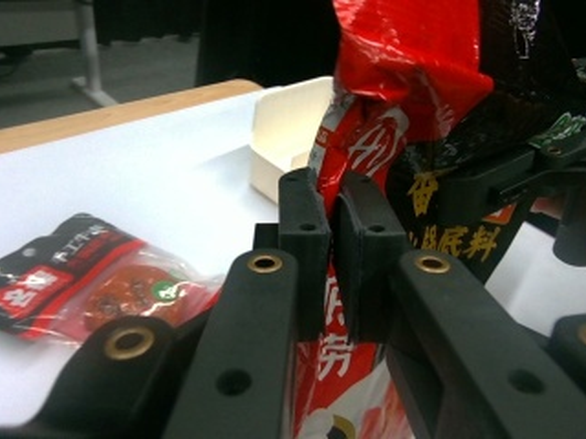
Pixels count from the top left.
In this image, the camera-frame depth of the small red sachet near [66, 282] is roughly 10.5in.
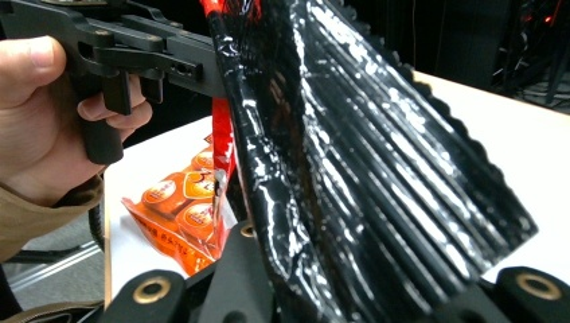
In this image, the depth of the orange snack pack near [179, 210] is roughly 12.4in.
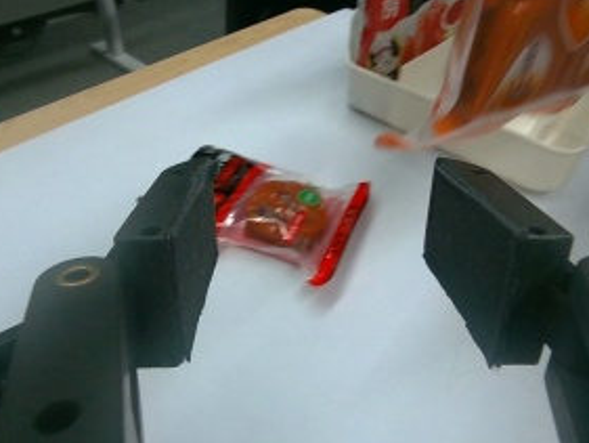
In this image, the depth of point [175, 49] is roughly 74.5in.
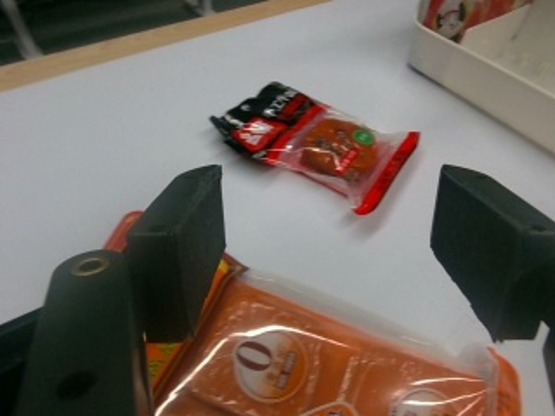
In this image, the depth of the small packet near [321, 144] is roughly 11.4in.
